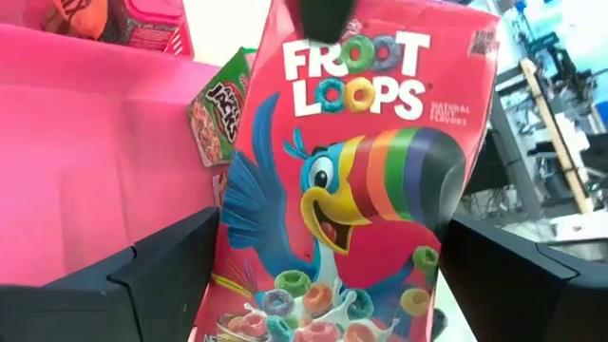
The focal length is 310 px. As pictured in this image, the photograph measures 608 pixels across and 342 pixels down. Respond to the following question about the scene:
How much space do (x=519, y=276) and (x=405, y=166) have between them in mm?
36

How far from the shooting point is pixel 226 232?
91mm

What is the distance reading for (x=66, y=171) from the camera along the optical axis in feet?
0.826

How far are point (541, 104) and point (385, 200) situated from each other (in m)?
2.951

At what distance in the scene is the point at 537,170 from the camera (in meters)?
2.615

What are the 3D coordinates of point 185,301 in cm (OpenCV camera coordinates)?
(-3.1, 3.5, 8.1)

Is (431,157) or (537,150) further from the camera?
(537,150)

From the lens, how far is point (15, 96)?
0.245m

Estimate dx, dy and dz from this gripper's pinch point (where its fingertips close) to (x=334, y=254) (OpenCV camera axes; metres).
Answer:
(-0.002, 0.005, -0.023)

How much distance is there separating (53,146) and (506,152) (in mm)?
2799

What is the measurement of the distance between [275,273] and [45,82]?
0.931 ft

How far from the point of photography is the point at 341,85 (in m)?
0.088

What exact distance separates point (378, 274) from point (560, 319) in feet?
0.128

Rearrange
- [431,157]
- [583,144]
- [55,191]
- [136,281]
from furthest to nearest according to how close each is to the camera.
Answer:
1. [583,144]
2. [55,191]
3. [431,157]
4. [136,281]

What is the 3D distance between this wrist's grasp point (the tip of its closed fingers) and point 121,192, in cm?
23.8

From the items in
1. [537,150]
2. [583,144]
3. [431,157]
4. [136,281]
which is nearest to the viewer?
[136,281]

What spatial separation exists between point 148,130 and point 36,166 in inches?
3.70

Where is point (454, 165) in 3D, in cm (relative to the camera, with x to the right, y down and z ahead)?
(4.0, -0.1, 8.1)

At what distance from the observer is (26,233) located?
22.5 cm

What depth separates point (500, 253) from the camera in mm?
74

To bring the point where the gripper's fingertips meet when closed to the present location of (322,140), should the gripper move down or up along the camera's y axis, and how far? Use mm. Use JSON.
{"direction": "up", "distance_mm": 26}

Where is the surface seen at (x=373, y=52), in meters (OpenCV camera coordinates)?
(0.020, -0.033, 0.087)

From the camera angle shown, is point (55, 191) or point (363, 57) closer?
point (363, 57)

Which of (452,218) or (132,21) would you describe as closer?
(452,218)

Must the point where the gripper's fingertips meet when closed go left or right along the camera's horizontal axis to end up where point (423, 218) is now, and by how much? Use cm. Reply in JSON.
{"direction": "right", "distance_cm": 2.2}

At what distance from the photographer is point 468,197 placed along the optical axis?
288.0 cm

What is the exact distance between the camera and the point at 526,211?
2.464 metres
